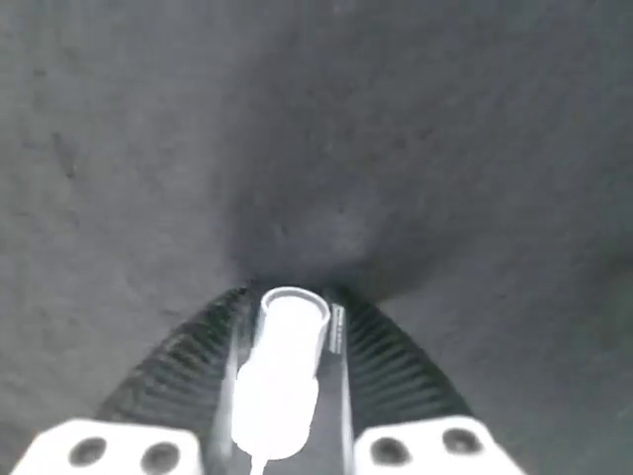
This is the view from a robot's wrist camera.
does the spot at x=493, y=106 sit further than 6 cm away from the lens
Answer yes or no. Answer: Yes
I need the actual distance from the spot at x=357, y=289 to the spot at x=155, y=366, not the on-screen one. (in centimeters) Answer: 5.6 cm
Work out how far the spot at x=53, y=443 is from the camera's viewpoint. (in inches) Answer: 3.0 in
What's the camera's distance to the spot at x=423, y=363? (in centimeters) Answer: 9.9 cm
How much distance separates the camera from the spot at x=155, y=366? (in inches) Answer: 3.8 in
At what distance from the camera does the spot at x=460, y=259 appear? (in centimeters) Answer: 11.8 cm
